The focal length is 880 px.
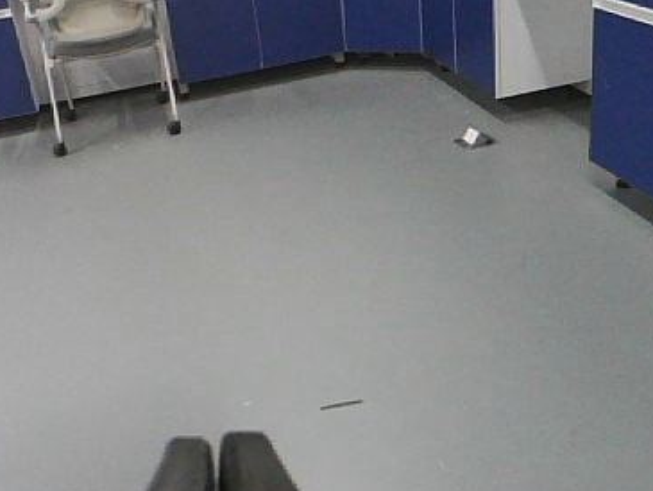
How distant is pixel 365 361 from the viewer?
1.964 meters

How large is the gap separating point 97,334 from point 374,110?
1727 mm

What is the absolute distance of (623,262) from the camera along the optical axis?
2.242 metres

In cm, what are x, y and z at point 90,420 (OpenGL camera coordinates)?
(-50.5, -37.6, -184.9)

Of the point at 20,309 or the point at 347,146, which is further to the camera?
the point at 347,146

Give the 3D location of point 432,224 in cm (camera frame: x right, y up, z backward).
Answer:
(29.2, 5.7, -255.2)

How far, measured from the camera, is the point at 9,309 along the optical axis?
2.362 meters

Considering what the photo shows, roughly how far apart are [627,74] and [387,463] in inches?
48.92

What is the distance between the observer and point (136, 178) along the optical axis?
318.8 centimetres

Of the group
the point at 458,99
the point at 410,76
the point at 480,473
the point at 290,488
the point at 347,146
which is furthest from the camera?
the point at 410,76

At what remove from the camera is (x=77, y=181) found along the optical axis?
3225mm

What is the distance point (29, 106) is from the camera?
3870 mm

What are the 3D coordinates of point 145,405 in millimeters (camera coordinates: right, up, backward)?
(-390, -348, -1880)

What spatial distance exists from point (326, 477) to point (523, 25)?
203.3 cm

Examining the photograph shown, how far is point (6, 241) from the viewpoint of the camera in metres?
2.797

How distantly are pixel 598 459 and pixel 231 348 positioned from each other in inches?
32.67

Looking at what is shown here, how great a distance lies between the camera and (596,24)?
242.5cm

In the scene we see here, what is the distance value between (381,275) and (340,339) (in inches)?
12.48

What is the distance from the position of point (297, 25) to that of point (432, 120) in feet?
3.357

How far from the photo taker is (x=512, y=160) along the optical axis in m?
2.900

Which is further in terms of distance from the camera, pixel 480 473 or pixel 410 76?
pixel 410 76

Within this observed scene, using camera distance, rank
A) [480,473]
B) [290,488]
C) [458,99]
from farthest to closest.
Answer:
[458,99]
[480,473]
[290,488]

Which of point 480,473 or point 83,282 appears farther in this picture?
point 83,282
